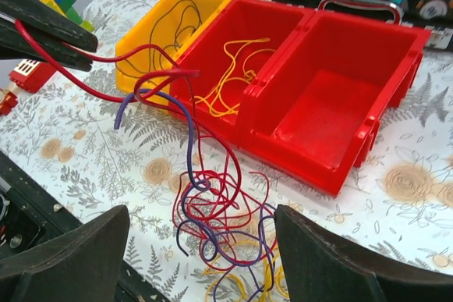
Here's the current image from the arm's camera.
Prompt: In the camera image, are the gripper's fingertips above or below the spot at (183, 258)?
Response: Above.

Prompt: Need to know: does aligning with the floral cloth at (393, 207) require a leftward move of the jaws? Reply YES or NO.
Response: NO.

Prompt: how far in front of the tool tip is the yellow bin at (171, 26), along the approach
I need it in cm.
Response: 40.5

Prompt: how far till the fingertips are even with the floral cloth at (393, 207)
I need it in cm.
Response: 8.8

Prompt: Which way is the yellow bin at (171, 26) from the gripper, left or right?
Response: left

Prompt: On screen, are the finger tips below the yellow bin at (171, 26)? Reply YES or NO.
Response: YES.

